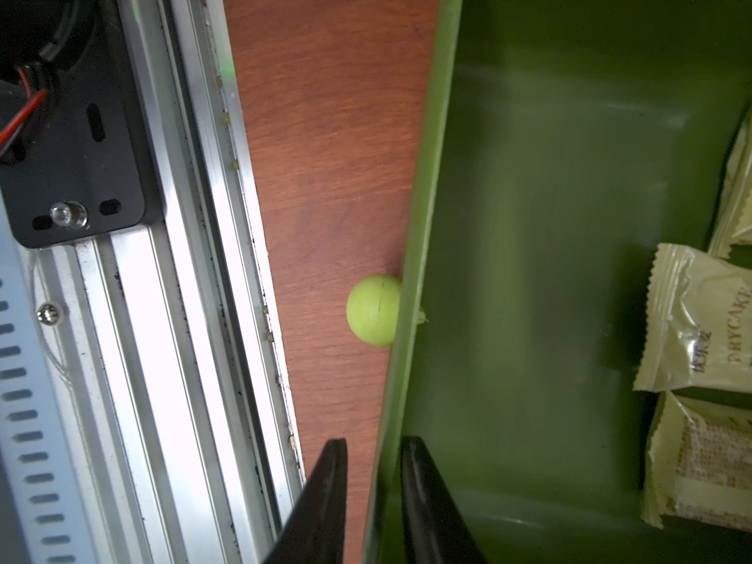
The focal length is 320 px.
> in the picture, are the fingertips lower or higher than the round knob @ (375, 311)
lower
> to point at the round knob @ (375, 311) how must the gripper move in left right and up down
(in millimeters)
2 mm left / 26 mm up
